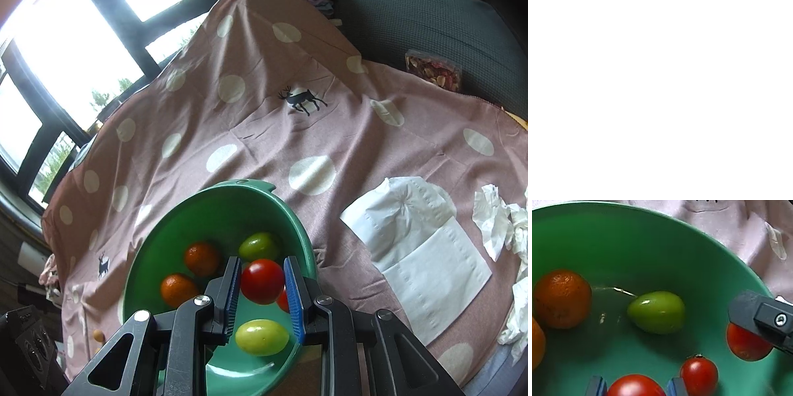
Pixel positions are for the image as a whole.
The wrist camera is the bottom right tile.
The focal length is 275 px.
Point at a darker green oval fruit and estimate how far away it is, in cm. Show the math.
Position in the image: (655, 312)
Opposite edges: (626, 312), (685, 312)
Size in the image = 685 - 626 = 59 px
Physical size: about 4.4 cm
Distance from the camera = focal length * physical size / size in the image = 275 * 4.4 / 59 = 20.5 cm
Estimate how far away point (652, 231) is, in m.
0.192
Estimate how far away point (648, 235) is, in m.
0.194
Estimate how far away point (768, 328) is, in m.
0.108
